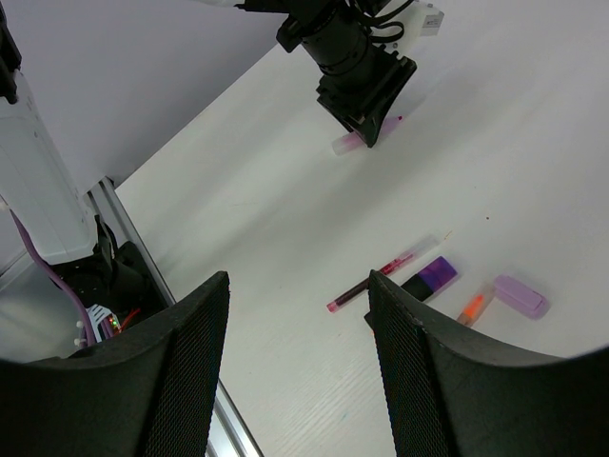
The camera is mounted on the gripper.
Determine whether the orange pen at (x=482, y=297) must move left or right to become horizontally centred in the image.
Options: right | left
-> left
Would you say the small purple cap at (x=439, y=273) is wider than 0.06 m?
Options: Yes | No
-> No
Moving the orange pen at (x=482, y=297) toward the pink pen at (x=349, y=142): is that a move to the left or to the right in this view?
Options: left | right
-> left
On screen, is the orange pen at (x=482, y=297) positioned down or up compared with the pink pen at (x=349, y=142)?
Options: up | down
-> down
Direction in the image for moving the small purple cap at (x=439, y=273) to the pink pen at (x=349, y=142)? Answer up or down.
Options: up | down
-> up
